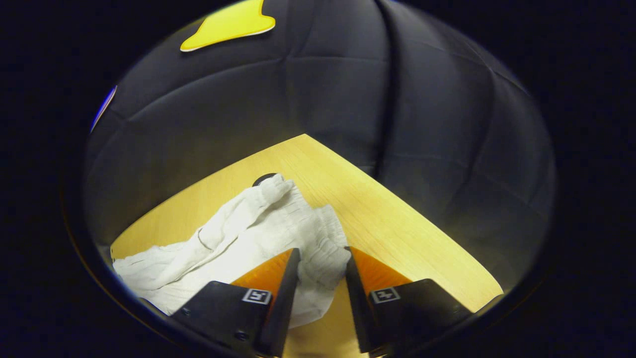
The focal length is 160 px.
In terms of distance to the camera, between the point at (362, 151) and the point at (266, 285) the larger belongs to the point at (362, 151).
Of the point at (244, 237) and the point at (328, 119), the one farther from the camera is the point at (328, 119).
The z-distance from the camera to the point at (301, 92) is 0.279 m.
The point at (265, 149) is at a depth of 0.359 m.
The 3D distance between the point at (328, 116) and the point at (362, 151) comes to 0.179 m.
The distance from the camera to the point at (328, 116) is 0.351 m.
